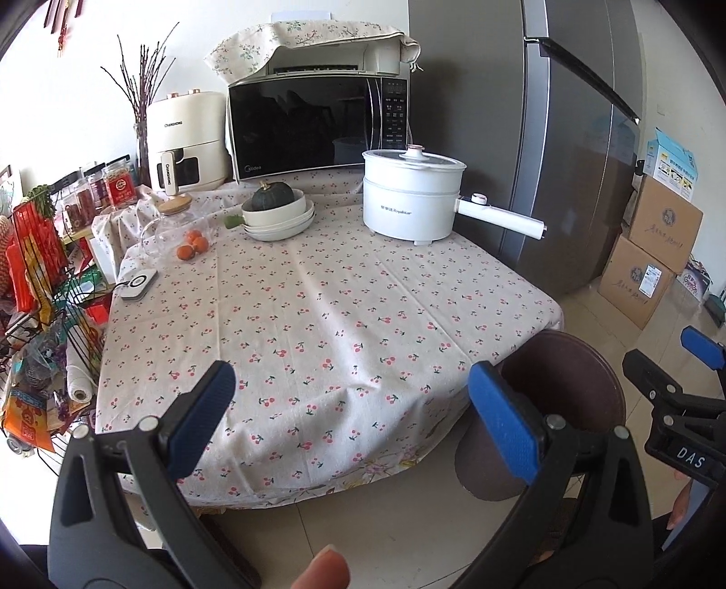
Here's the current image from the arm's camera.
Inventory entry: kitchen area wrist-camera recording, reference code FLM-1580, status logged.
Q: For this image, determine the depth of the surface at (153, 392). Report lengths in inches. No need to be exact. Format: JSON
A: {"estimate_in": 11}
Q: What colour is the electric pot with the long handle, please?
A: The electric pot is white.
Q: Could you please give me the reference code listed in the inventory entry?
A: The reference code listed is FLM-1580.
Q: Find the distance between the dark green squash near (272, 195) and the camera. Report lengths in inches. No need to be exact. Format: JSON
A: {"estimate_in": 23}
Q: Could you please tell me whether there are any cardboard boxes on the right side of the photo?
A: Yes, there are cardboard boxes stacked on the right side.
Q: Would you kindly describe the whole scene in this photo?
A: The photo shows a table covered with a floral cloth, holding a microwave, a pot with a long handle, stacked bowls and a few small round orange items. A tall grey refrigerator and stacked boxes stand to the right, while a cluttered rack is on the left. Black gripper arms with blue pads reach in from the lower part of the view.
